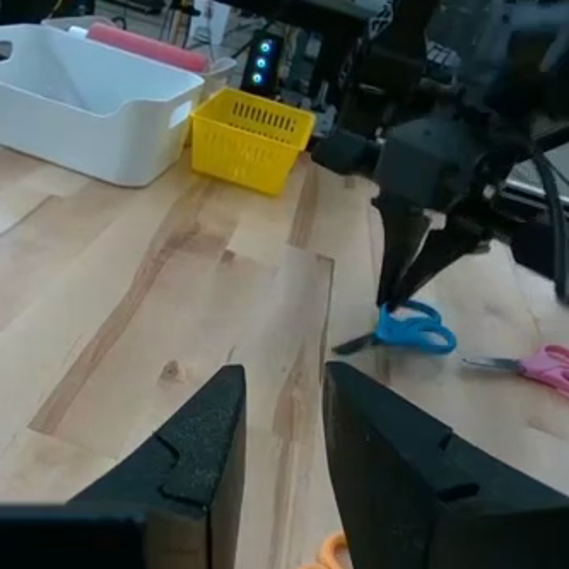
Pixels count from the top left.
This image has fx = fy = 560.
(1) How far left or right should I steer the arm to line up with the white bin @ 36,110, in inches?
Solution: 7.0 inches to the left or so.
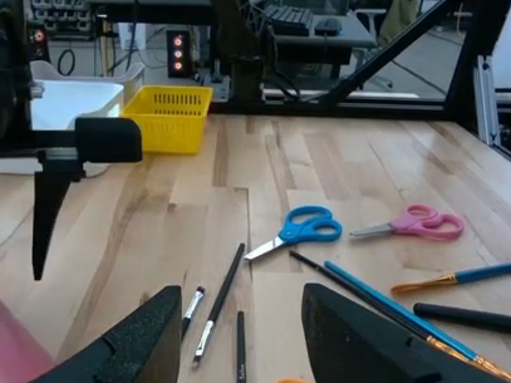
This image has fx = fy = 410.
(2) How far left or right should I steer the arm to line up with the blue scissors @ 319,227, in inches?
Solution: 4.0 inches to the right or so.
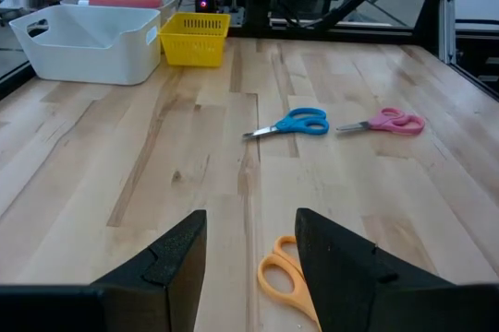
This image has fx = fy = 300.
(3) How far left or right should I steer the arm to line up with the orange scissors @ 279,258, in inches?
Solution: 1.2 inches to the right or so.
